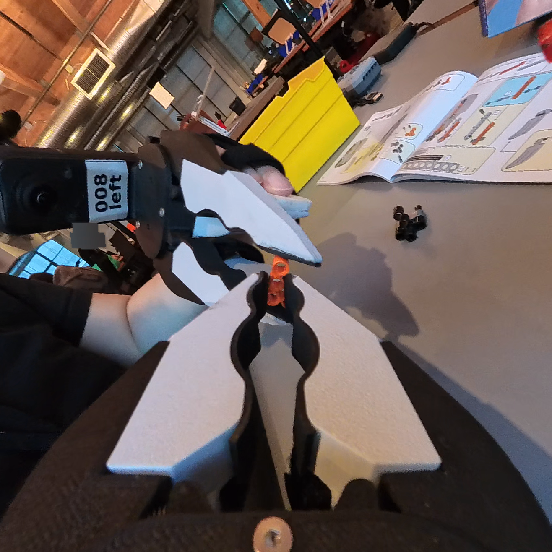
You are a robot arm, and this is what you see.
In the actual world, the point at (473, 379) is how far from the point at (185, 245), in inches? around 6.5 in
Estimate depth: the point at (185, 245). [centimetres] around 20.2 cm
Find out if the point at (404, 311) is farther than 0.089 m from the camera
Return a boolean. true
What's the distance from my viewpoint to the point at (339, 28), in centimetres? around 319.7 cm
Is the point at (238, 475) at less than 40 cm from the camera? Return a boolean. true
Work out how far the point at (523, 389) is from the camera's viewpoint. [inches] around 5.2 in
